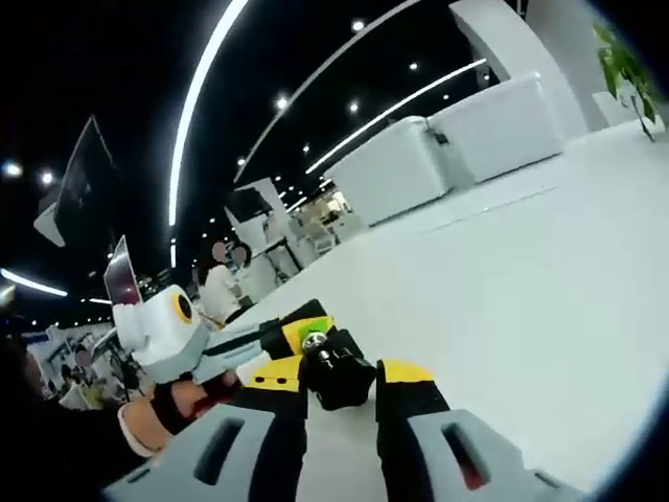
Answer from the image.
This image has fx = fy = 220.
- the knob seen at (338,372) depth estimate: 9 cm
- straight-line distance the surface at (335,290) to the surface at (470,177): 54 cm
- the surface at (335,290) depth estimate: 37 cm
- distance the surface at (491,329) to the surface at (412,337): 6 cm
- lens-to-surface at (412,337) distance: 16 cm
